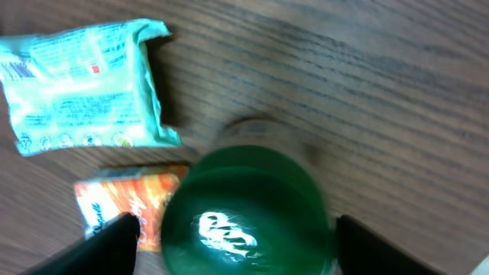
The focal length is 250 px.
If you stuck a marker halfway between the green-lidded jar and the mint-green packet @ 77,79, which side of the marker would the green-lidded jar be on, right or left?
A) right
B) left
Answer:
A
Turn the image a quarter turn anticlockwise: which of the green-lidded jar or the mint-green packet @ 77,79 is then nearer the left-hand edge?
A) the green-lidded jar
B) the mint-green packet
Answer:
B
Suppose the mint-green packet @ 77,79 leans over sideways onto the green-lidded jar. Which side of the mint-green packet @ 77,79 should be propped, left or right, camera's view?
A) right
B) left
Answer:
A
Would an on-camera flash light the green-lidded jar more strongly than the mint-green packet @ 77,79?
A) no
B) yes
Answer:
B
